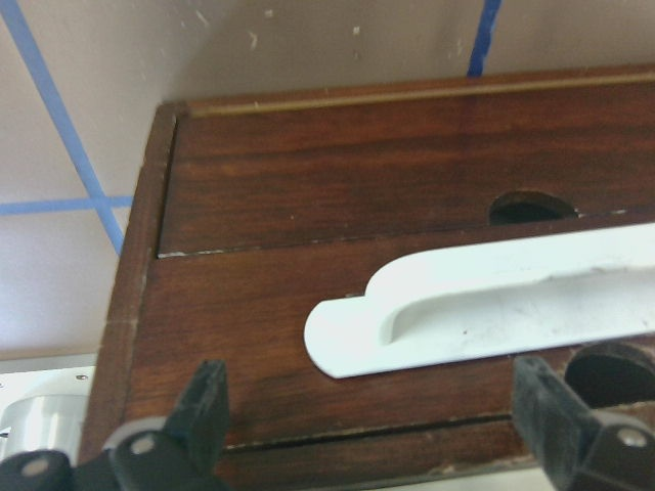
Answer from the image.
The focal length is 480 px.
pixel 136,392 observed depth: 16 cm
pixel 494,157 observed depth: 23 cm
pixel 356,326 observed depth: 16 cm
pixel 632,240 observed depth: 17 cm
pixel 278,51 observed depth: 26 cm
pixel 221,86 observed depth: 27 cm
